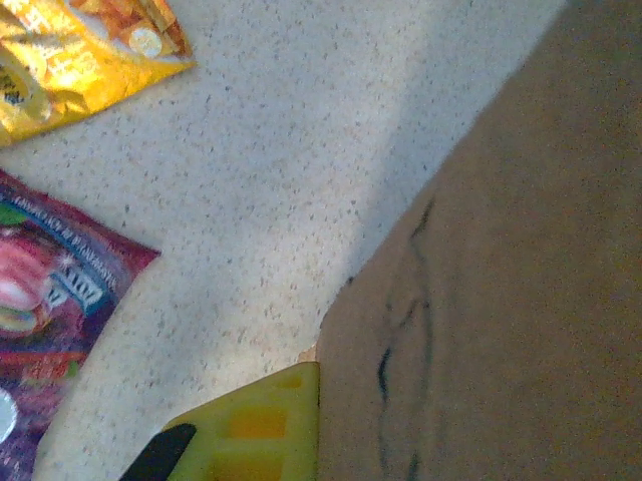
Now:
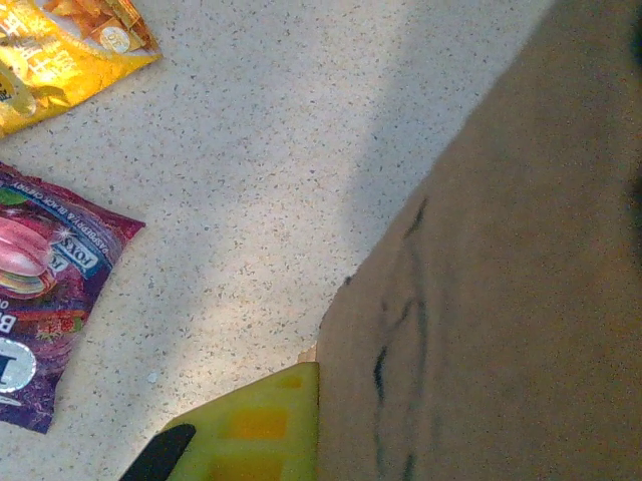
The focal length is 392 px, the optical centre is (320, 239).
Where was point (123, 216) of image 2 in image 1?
[137, 243]
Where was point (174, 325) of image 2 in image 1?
[184, 372]
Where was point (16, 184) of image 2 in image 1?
[17, 200]
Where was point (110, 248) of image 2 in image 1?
[118, 279]
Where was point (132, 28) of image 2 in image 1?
[166, 32]
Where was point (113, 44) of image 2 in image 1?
[143, 48]
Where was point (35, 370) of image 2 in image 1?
[15, 424]
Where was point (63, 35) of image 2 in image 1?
[89, 35]
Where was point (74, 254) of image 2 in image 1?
[76, 285]
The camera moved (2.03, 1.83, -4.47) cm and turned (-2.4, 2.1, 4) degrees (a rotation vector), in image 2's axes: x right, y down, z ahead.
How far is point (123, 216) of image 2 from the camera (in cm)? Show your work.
Same point in image 1: (137, 243)
Lens distortion: small
With the camera's turn undone = (137, 243) rotated by (2.4, -2.1, -4) degrees = (119, 240)
Disparity in y = 240 - 216 = 24 px
Pixels from centre = 240 - 239 = 1 px
Depth = (focal length * move down - pixels from centre * move ahead) / disparity = (392 * 1.83 - 1 * (-4.47)) / 24 = (717.36 - (-4.47)) / 24 = 721.83 / 24 = 30.1 cm
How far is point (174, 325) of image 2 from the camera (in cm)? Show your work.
Same point in image 1: (184, 372)
Lens distortion: small
With the camera's turn undone = (184, 372) rotated by (2.4, -2.1, -4) degrees = (179, 365)
Disparity in y = 365 - 325 = 40 px
Pixels from centre = 365 - 239 = 126 px
Depth = (focal length * move down - pixels from centre * move ahead) / disparity = (392 * 1.83 - 126 * (-4.47)) / 40 = (717.36 - (-563.22)) / 40 = 1280.58 / 40 = 32.0 cm
